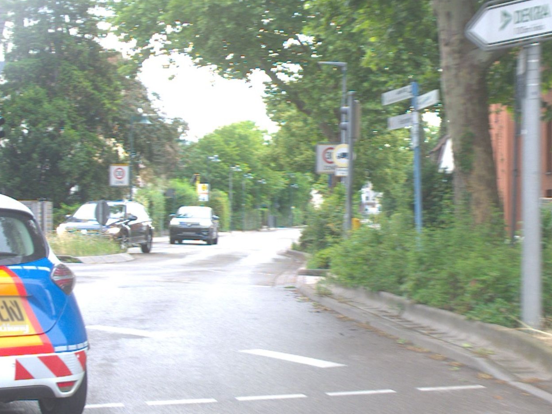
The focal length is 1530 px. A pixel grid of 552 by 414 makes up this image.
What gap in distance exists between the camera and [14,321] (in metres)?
8.92

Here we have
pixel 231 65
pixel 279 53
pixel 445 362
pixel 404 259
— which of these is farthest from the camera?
pixel 279 53

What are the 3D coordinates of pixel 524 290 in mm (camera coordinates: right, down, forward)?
(2250, 753, 13894)

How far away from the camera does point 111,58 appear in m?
65.4

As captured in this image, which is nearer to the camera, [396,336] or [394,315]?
[396,336]

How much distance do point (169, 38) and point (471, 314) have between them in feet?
107

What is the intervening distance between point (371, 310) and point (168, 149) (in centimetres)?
4771

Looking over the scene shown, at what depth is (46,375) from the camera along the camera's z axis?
8.93 m

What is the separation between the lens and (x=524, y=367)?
1208 centimetres

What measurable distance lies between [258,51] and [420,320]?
28.1 meters

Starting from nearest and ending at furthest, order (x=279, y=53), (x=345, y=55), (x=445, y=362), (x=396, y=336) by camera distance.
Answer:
1. (x=445, y=362)
2. (x=396, y=336)
3. (x=345, y=55)
4. (x=279, y=53)

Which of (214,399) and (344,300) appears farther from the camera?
(344,300)

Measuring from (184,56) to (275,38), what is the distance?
501 cm

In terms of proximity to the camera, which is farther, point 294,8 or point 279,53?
point 279,53

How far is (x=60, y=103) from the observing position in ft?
203

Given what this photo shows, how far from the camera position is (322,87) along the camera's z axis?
49408 millimetres

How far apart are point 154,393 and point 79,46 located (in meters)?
54.3

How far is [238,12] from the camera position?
42.3 meters

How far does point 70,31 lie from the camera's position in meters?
64.9

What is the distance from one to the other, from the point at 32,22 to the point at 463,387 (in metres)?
56.8

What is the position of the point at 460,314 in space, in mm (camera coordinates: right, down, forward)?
(1769, 1031, 14680)

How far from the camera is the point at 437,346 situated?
13824mm

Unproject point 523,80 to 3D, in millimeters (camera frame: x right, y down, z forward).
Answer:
(3491, -1777, 21667)
